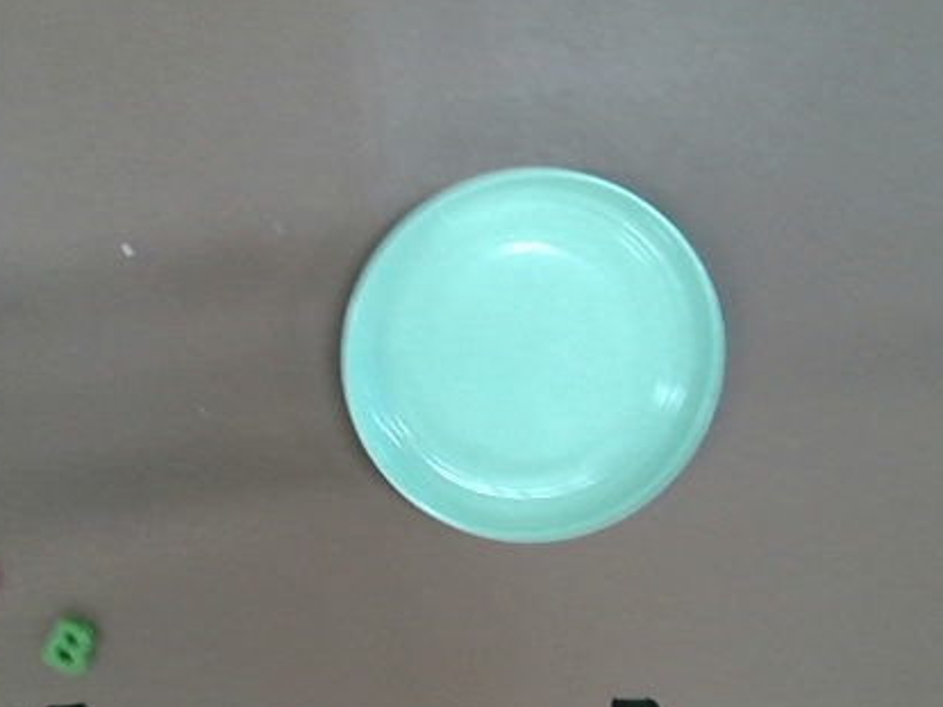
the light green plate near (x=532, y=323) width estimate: 20 centimeters
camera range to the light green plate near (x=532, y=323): 47 centimeters
